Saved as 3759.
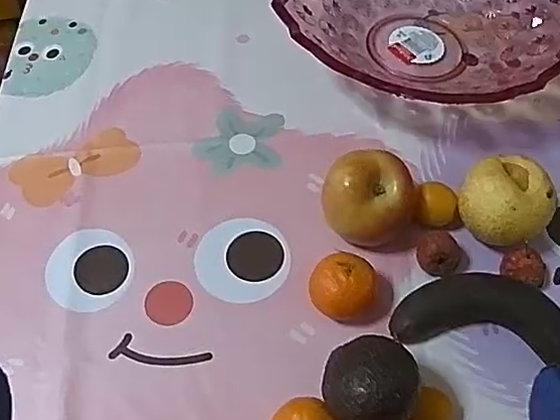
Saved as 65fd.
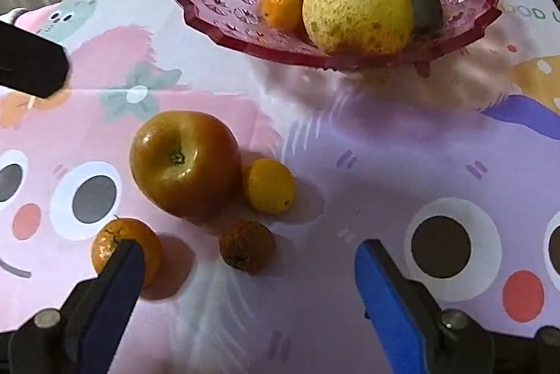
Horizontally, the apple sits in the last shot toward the left.
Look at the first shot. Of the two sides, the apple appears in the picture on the right.
